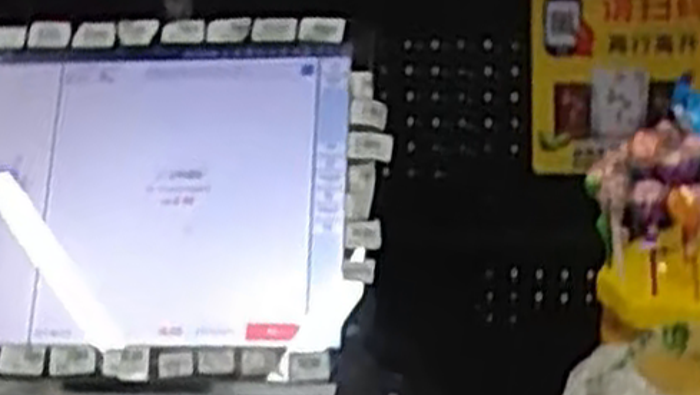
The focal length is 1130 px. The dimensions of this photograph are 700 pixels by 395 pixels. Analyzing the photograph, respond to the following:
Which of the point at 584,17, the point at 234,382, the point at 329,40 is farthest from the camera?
the point at 584,17

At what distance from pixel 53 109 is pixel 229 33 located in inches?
6.06

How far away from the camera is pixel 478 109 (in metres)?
1.156

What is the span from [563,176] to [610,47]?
5.38 inches

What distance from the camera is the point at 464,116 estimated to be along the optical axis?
1.153 meters

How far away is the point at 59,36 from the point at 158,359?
0.966ft

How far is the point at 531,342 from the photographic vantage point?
3.848ft

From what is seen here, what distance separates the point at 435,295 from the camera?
3.960 feet

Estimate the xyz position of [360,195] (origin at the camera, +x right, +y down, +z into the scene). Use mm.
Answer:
(8, -2, 843)

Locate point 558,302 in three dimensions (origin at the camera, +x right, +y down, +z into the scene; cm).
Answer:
(20.6, 10.4, 111.1)

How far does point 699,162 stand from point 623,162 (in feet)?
0.211

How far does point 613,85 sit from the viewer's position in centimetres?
104.5

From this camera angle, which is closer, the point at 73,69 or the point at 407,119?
the point at 73,69

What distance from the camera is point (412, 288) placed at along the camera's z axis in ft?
3.988

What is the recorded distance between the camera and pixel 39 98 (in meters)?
0.911

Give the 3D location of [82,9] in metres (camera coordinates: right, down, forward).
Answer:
(-0.239, -0.168, 1.019)

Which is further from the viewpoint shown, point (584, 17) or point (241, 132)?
point (584, 17)

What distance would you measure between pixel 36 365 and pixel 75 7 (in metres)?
0.369

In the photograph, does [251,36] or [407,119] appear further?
[407,119]

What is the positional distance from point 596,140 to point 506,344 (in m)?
0.270

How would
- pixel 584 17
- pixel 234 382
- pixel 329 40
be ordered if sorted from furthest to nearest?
pixel 584 17 > pixel 329 40 > pixel 234 382

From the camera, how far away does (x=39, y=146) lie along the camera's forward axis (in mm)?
910

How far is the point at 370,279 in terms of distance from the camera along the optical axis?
811 millimetres
